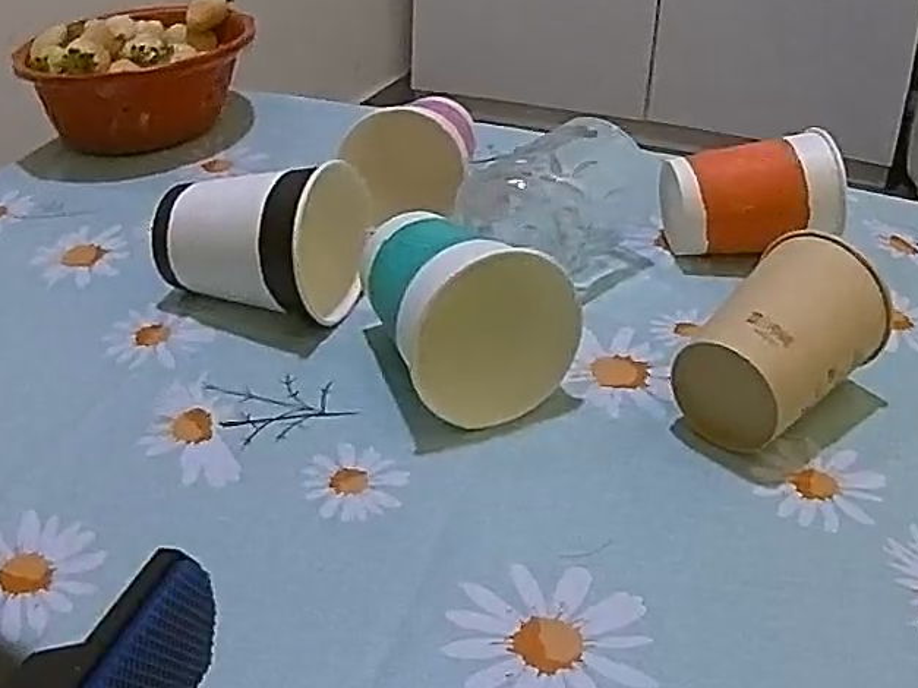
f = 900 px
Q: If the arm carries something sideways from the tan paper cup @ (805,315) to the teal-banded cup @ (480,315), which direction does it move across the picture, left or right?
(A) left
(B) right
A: A
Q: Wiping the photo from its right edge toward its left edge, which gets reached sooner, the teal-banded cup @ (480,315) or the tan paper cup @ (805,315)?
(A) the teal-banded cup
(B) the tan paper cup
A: B
